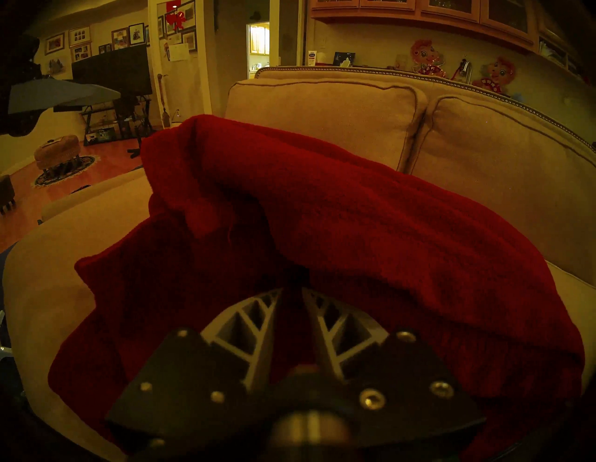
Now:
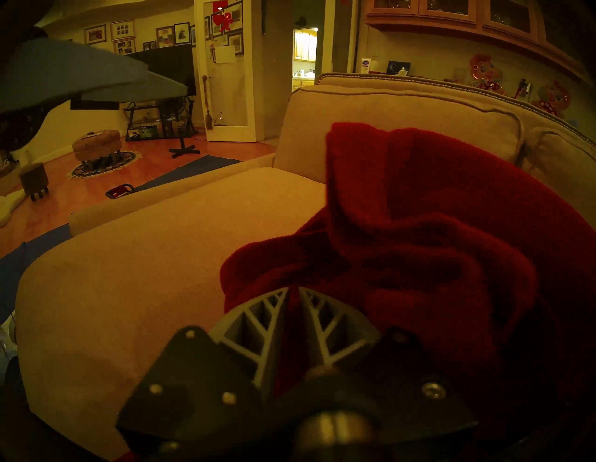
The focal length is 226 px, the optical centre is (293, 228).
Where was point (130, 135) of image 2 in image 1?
[88, 139]
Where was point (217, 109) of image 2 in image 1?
[174, 106]
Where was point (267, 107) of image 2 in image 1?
[224, 101]
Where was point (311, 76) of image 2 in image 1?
hidden
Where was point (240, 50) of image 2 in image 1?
[193, 47]
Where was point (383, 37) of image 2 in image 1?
[329, 29]
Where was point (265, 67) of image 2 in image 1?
[219, 62]
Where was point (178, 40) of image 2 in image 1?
[133, 41]
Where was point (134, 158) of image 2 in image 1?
[93, 162]
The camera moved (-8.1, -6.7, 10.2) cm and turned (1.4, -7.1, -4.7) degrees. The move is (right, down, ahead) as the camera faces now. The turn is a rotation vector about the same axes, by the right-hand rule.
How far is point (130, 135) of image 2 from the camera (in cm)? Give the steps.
Same point in image 1: (88, 139)
Lens distortion: too large to triangulate
Depth by eye ≈ 358.0 cm
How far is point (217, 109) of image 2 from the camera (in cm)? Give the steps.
Same point in image 1: (174, 106)
Lens distortion: too large to triangulate
Depth by eye ≈ 331.9 cm
